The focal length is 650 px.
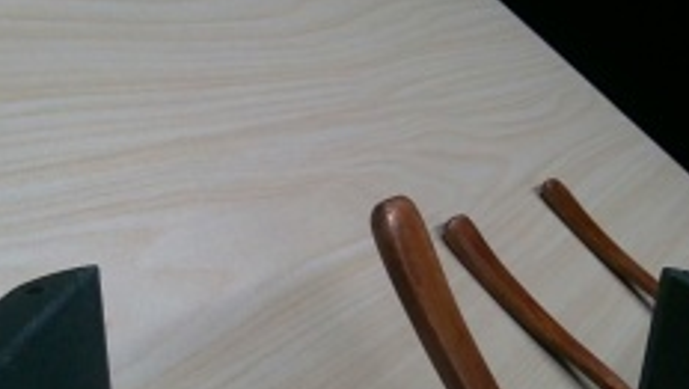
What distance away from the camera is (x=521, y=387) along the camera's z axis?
0.22 metres

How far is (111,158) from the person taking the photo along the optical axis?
0.20m

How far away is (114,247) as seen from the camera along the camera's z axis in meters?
0.17

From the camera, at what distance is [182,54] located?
0.852 ft

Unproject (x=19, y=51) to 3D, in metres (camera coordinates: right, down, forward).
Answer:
(-0.106, -0.046, 0.211)

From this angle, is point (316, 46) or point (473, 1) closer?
point (316, 46)

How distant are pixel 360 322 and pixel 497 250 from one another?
0.314ft

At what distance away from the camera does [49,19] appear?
231 mm

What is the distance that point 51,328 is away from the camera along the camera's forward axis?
0.07 m

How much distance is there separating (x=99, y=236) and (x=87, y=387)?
0.321 ft

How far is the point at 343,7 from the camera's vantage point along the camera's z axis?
376 mm

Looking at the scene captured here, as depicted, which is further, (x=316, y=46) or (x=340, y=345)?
(x=316, y=46)

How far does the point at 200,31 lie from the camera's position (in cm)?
27.8

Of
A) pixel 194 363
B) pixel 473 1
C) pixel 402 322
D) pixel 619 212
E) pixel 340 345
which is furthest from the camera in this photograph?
pixel 473 1

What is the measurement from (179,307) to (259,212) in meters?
0.05

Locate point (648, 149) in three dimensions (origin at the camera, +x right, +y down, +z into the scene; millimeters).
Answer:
(220, -31, 479)

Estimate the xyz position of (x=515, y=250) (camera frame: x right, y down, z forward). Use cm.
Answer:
(7.4, 2.5, 28.3)

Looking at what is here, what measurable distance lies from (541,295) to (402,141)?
0.09m

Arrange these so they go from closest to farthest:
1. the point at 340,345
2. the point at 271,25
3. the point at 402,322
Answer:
the point at 340,345 < the point at 402,322 < the point at 271,25

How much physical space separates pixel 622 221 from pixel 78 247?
299 millimetres

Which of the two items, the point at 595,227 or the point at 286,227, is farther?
the point at 595,227

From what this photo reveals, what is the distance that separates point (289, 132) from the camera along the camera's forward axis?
25.9 centimetres

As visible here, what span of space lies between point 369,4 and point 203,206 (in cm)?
23.3
